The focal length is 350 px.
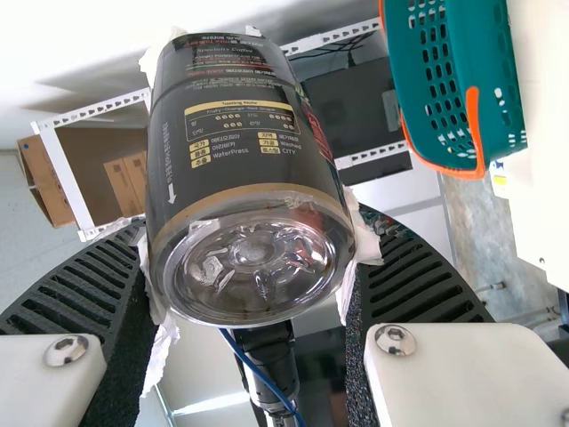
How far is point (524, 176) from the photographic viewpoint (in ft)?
2.202

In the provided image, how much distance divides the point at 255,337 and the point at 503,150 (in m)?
0.414

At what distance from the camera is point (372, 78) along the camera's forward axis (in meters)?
1.072

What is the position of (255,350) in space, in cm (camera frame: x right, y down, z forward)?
(-3.1, 14.4, 36.7)

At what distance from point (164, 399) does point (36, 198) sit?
216.6cm

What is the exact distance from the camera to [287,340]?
378 mm

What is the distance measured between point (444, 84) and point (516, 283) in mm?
1743

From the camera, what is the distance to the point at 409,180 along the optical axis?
8.249ft

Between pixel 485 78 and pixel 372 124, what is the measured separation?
0.658m

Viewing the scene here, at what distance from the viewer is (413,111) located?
2.243 ft

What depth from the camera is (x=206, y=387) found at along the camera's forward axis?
2798mm

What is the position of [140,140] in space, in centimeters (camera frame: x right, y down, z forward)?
(-70.3, -35.5, 168.3)

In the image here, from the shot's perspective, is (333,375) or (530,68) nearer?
(530,68)

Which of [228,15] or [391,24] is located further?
[228,15]

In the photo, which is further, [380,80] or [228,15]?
[380,80]

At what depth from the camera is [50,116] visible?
147.4cm

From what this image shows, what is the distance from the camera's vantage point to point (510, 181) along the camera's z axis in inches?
28.86
